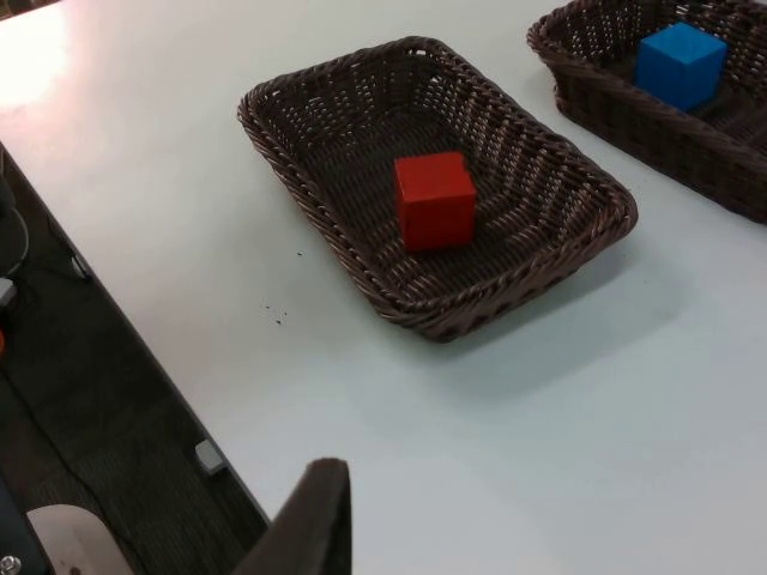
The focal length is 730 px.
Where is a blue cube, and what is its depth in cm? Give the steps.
Pixel: (680, 66)
Edge pixels: (639, 46), (718, 83)
Apparent size = √((718 - 639)² + (83 - 46)²) = 87 px
Real size ≈ 7.5 cm
Distance from the camera = focal length · real size / apparent size = 730 · 7.5 / 87 = 62.9 cm
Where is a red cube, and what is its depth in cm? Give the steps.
Pixel: (436, 199)
Edge pixels: (431, 155), (442, 246)
Apparent size = √((442 - 431)² + (246 - 155)²) = 92 px
Real size ≈ 6.6 cm
Distance from the camera = focal length · real size / apparent size = 730 · 6.6 / 92 = 52.4 cm
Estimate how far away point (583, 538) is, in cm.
39.8
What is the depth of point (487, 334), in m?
0.495
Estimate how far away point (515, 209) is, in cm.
55.9
